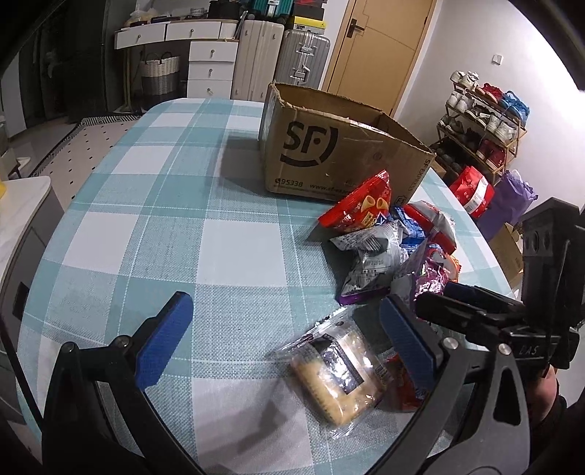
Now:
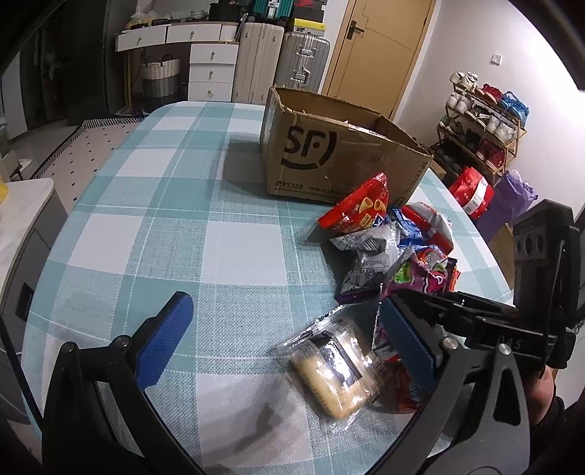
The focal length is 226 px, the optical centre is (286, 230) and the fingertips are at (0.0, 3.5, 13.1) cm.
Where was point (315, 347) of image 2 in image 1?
[315, 351]
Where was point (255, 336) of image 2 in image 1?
[253, 339]
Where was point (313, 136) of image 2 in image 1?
[314, 132]
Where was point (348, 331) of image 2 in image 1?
[350, 334]
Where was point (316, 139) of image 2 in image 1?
[317, 135]
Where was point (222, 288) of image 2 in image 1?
[219, 289]
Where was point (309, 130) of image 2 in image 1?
[310, 126]
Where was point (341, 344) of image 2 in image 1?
[342, 348]
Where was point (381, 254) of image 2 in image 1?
[382, 254]
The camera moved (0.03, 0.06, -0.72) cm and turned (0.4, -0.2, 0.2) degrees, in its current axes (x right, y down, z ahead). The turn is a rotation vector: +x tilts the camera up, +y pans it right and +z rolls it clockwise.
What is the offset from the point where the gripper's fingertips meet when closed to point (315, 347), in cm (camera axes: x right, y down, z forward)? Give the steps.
Same point in image 1: (315, 351)
Lens distortion: too large to triangulate
Depth ≈ 14.5 cm
Right of the camera ≈ 2.0 cm
Down from the camera ≈ 8.4 cm
From the fingertips = (right, down, depth) − fingertips = (2.0, 8.4, 14.5) − (0.0, 3.5, 13.1) = (2.0, 4.9, 1.4) cm
Between the fingers? no
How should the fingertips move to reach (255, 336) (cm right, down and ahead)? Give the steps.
Same point in image 1: (253, 339)
Lens distortion: small
With the camera's turn undone = (253, 339) rotated by (-0.4, 0.2, -0.2) degrees = (254, 341)
Shift in y = 341 − 336 = 5 px, too small to triangulate
Depth ≈ 15.6 cm
Right of the camera ≈ -2.4 cm
Down from the camera ≈ 8.0 cm
From the fingertips = (right, down, depth) − fingertips = (-2.4, 8.0, 15.6) − (0.0, 3.5, 13.1) = (-2.4, 4.5, 2.5) cm
Between the fingers? no
